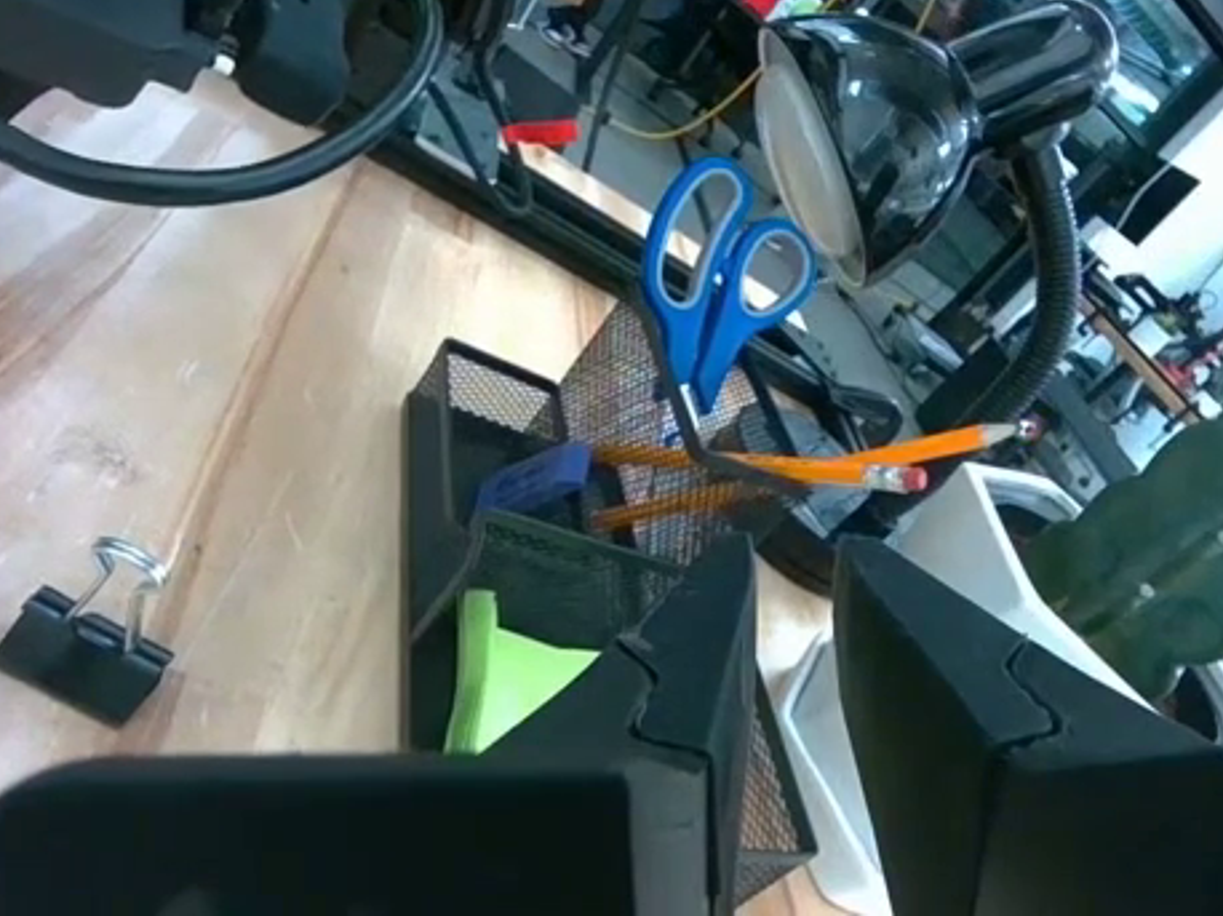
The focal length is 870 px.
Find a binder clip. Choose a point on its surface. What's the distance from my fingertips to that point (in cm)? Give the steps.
Where the fingertips would meet: pixel (809, 576), depth ≈ 10.9 cm
Binder clip: pixel (70, 652), depth ≈ 19.9 cm
Forward = object depth − fingertip depth = 19.9 − 10.9 = 9.0 cm
Right of the fingertips ≈ -16.3 cm
Down from the fingertips ≈ 3.4 cm
Total distance = √(forward² + right² + down²) = √(9.0² + (-16.3)² + 3.4²) = 18.9 cm
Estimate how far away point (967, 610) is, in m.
0.082
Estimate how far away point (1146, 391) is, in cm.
346.3
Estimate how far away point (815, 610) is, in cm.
45.2
